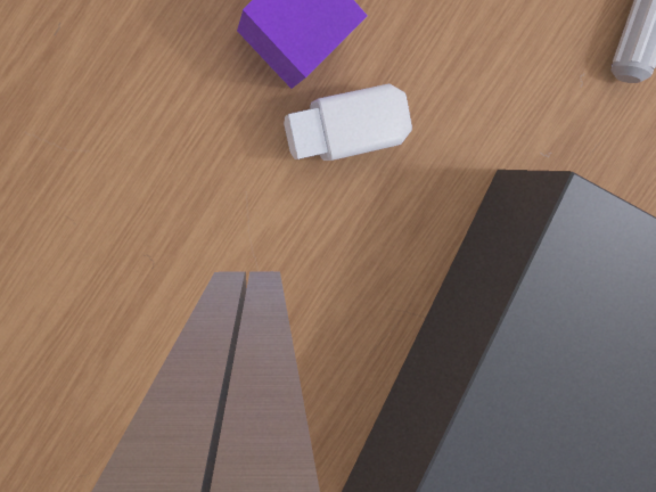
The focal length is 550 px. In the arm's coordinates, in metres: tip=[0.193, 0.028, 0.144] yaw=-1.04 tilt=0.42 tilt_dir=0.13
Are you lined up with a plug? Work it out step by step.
Plug: at (350, 123)
Where the gripper would land: (224, 220)
Error right in the picture ≈ 0.047 m
Error up in the picture ≈ 0.037 m
Picture right, in the arm's axes = (cos(yaw), sin(yaw)) = (cos(-1.04), sin(-1.04)) = (0.506, -0.862)
Picture up, in the arm's axes = (-sin(yaw), cos(yaw)) = (0.862, 0.506)
Move = error right × picture right + error up × picture up = 0.047 × (0.506, -0.862) + 0.037 × (0.862, 0.506) = (0.056, -0.022) m
Target = tip + move = (0.193, 0.028) + (0.056, -0.022) = (0.249, 0.006) m
Distance to move = √(0.056² + (-0.022)²) = 0.060 m
Lined up (within 0.02 m)? 0.060 ≥ 0.02, so no
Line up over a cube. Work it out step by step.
Cube: at (300, 18)
Where the gripper would land: (224, 220)
Error right in the picture ≈ 0.026 m
Error up in the picture ≈ 0.073 m
Picture right, in the arm's axes = (cos(yaw), sin(yaw)) = (cos(-1.04), sin(-1.04)) = (0.506, -0.862)
Picture up, in the arm's axes = (-sin(yaw), cos(yaw)) = (0.862, 0.506)
Move = error right × picture right + error up × picture up = 0.026 × (0.506, -0.862) + 0.073 × (0.862, 0.506) = (0.076, 0.015) m
Target = tip + move = (0.193, 0.028) + (0.076, 0.015) = (0.269, 0.043) m
Distance to move = √(0.076² + 0.015²) = 0.077 m
Already lined up (within 0.02 m)? 0.077 ≥ 0.02, so no
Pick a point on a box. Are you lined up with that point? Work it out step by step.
Box: at (530, 353)
Where the gripper would land: (224, 220)
Error right in the picture ≈ 0.105 m
Error up in the picture ≈ -0.045 m
Picture right, in the arm's axes = (cos(yaw), sin(yaw)) = (cos(-1.04), sin(-1.04)) = (0.506, -0.862)
Picture up, in the arm's axes = (-sin(yaw), cos(yaw)) = (0.862, 0.506)
Move = error right × picture right + error up × picture up = 0.105 × (0.506, -0.862) + (-0.045) × (0.862, 0.506) = (0.014, -0.113) m
Target = tip + move = (0.193, 0.028) + (0.014, -0.113) = (0.207, -0.085) m
Distance to move = √(0.014² + (-0.113)²) = 0.114 m
Lined up (within 0.02 m)? 0.114 ≥ 0.02, so no
